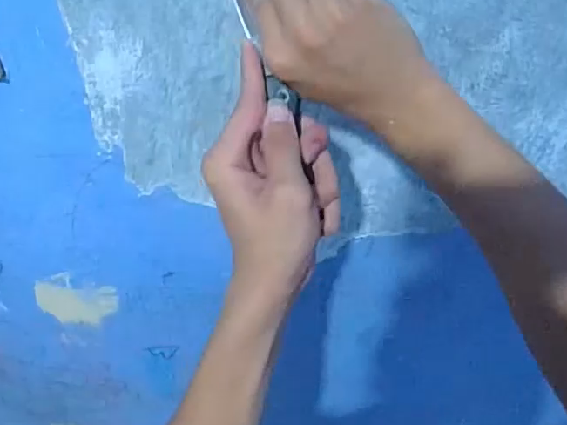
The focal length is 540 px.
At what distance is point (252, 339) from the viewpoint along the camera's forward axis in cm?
32.4

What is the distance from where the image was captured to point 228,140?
0.317 meters

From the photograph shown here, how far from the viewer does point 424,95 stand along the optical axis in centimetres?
30.2

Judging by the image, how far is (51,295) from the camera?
23.12 inches

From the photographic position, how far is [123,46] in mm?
371

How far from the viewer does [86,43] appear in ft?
1.188

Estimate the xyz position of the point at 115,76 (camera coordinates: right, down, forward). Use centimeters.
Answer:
(-12.7, -10.5, 38.7)

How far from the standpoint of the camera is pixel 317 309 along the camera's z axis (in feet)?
2.179

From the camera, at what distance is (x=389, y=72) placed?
306mm

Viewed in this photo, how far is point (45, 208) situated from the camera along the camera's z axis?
484 mm
